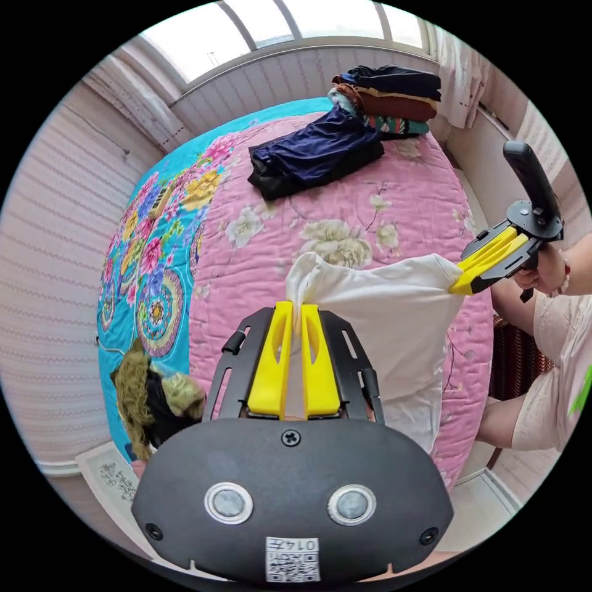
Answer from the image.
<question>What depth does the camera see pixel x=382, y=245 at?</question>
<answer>11.8 inches</answer>
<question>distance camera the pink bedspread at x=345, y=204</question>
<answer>13.1 inches</answer>
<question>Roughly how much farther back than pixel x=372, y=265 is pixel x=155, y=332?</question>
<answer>4.2 inches</answer>
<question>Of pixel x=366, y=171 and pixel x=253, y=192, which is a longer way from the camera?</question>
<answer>Pixel x=253, y=192</answer>
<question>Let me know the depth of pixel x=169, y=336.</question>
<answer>15.6 inches</answer>
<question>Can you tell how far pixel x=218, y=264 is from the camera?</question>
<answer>15.1 inches</answer>
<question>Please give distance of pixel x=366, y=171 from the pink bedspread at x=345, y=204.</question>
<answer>4.8 inches</answer>
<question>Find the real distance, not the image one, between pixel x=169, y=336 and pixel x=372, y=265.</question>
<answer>20.8 inches</answer>
